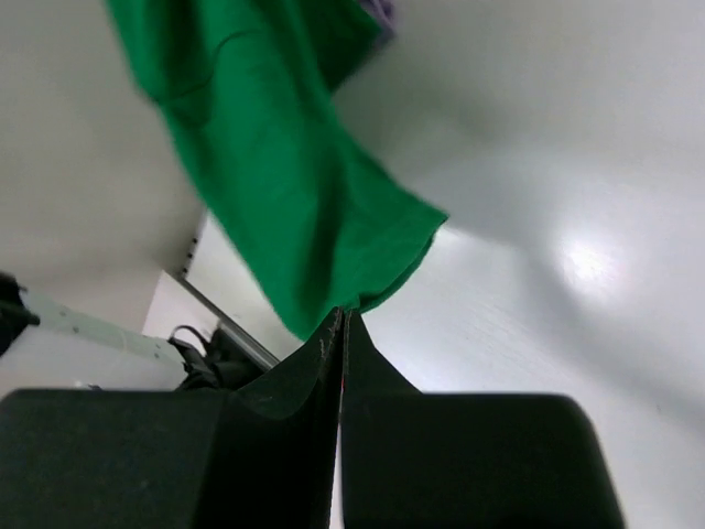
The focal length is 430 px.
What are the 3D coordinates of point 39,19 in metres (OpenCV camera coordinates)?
(-0.401, -0.300, 0.532)

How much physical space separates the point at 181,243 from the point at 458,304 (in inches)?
22.15

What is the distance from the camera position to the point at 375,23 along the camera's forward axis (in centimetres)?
54.6

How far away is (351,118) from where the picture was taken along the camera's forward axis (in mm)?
593

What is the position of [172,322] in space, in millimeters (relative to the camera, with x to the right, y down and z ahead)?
(-340, 109, 770)

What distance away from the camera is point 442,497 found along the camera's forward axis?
2.9 centimetres

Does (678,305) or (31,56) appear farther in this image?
(31,56)

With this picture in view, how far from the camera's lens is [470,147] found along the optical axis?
48.6 cm

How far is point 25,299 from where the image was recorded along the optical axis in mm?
373

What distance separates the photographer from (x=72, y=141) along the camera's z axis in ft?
2.001

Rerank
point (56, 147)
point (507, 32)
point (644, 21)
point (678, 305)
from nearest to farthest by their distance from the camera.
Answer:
point (678, 305) → point (644, 21) → point (507, 32) → point (56, 147)

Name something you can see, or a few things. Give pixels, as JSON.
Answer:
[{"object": "shirt", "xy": [286, 187]}]

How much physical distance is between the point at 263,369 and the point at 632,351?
0.460m

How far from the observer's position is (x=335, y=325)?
124 mm

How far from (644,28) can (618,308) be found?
0.262 meters

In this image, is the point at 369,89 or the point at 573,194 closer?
the point at 573,194

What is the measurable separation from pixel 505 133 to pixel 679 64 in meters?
0.158

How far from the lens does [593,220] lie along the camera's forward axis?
0.406 m
